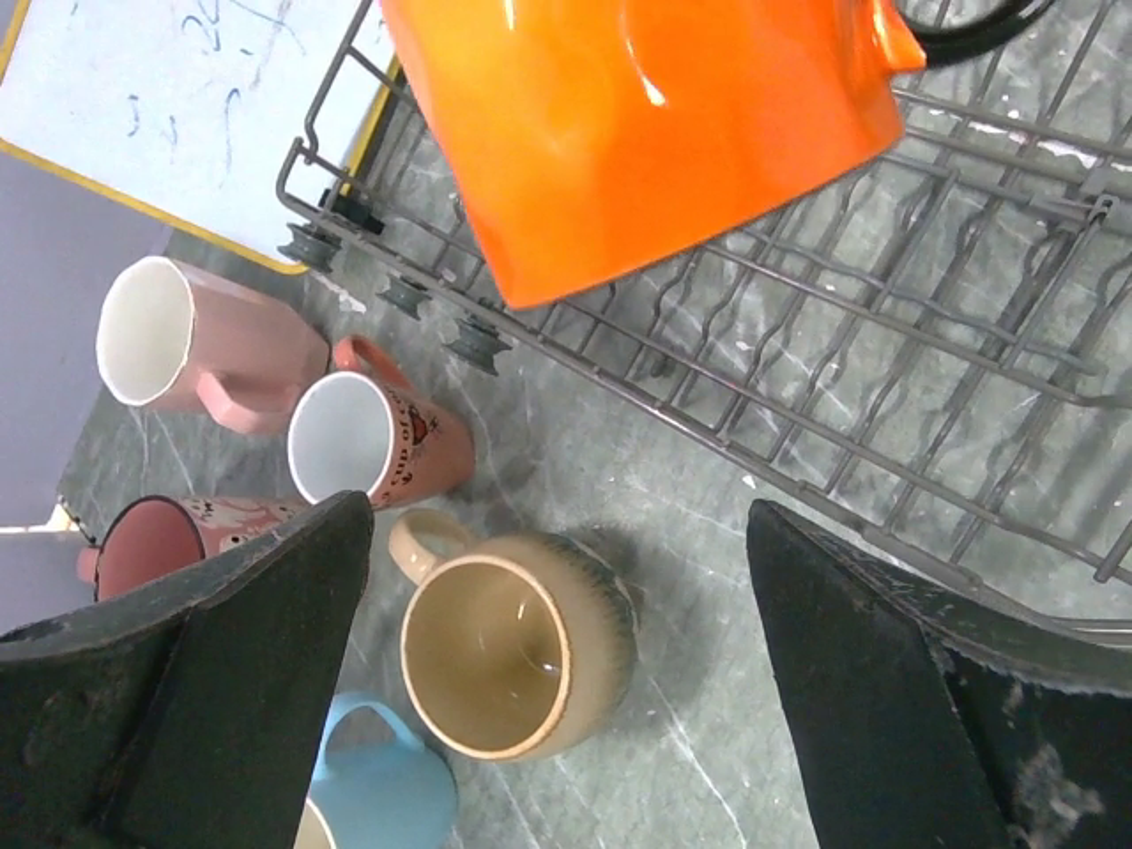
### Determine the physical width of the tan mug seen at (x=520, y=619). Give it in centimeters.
10.3 cm.

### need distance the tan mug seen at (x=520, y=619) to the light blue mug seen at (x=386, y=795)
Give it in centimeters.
10.6 cm.

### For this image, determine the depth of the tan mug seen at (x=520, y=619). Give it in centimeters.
36.8 cm.

